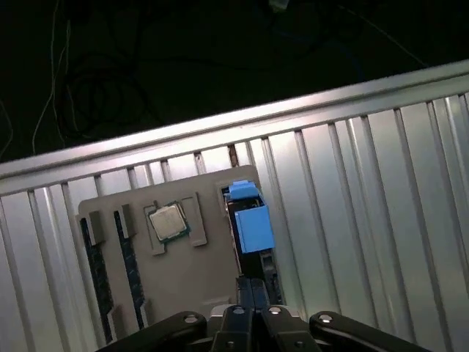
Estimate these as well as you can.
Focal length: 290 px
Give your best guess for how wide the square silver processor is. Reply in plain English.
In reality, the square silver processor is 1.4 in wide.

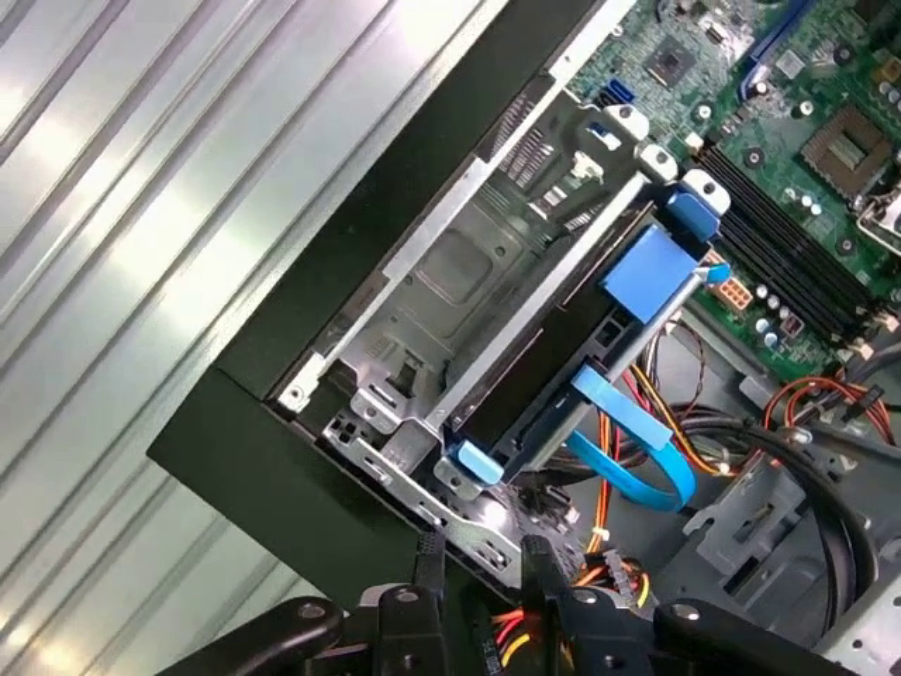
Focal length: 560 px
Give your best guess for how wide the processor chip at column 849, row 151 is. Reply in plain English.
In reality, the processor chip at column 849, row 151 is 1.5 in wide.

